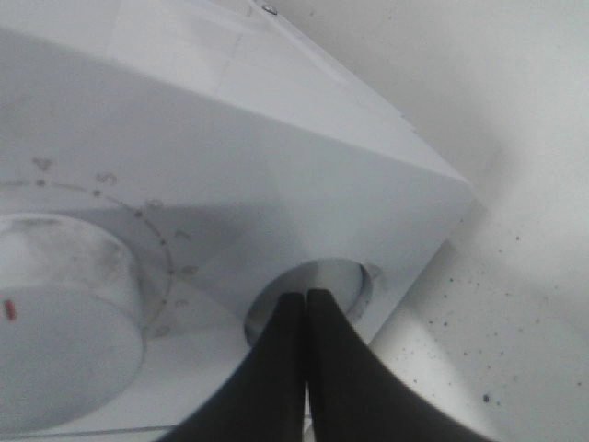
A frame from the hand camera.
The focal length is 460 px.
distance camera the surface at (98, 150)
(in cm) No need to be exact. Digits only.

7

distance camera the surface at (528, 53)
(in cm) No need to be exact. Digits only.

14

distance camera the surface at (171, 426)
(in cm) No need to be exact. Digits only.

12

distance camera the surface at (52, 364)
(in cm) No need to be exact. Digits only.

8

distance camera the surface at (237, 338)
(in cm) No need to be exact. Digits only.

11

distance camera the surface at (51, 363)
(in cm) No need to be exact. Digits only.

8

